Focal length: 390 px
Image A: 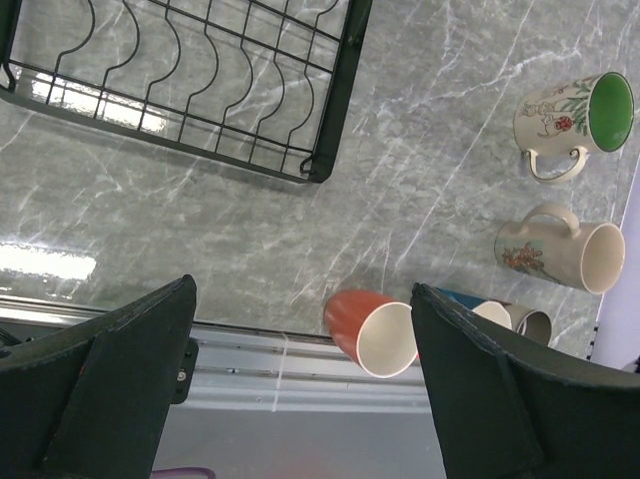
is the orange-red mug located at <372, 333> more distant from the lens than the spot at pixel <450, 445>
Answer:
Yes.
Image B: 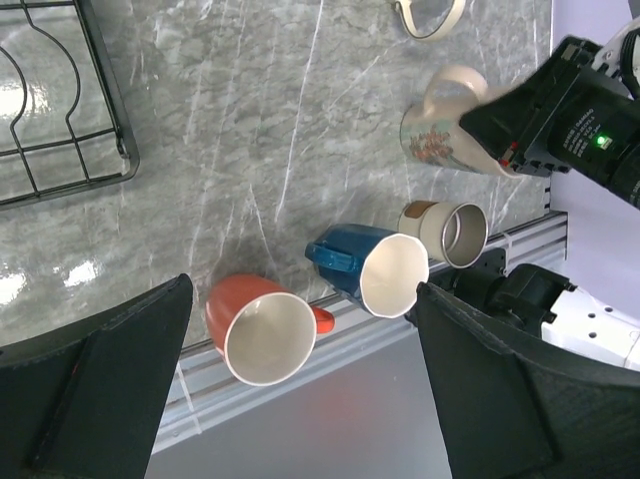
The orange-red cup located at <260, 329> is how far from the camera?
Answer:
39cm.
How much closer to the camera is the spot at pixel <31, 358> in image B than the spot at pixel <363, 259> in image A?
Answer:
43cm.
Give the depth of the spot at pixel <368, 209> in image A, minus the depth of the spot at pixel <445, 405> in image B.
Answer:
38cm.
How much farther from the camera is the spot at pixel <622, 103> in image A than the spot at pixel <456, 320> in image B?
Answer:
42cm.
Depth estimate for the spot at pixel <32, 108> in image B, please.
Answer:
30cm.
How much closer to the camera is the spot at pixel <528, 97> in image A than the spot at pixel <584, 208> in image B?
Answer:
10cm.
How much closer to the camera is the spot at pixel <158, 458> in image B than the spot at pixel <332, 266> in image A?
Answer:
9cm.
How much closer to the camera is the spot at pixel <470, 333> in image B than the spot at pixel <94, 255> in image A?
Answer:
27cm.
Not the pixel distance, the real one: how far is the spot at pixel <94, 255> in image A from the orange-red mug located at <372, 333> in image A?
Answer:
31cm.
